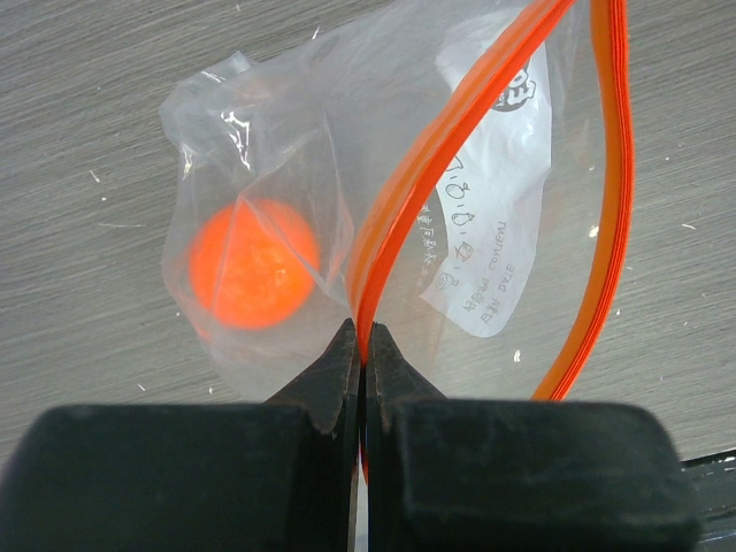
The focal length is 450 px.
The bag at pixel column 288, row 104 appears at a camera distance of 12.5 inches.
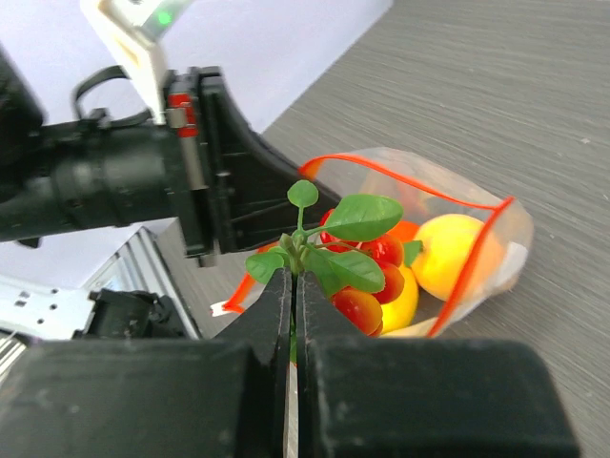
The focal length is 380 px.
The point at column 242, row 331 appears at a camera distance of 3.4 inches.
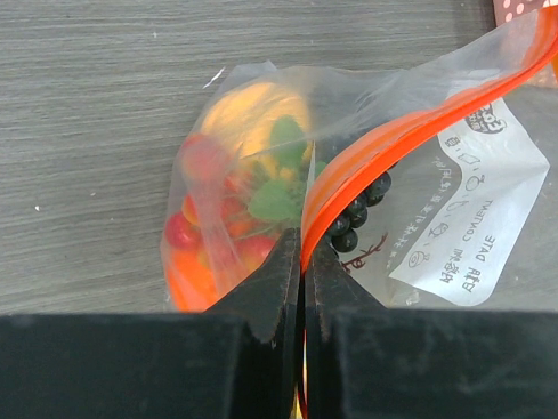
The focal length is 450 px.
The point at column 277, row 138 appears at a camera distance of 12.1 inches.
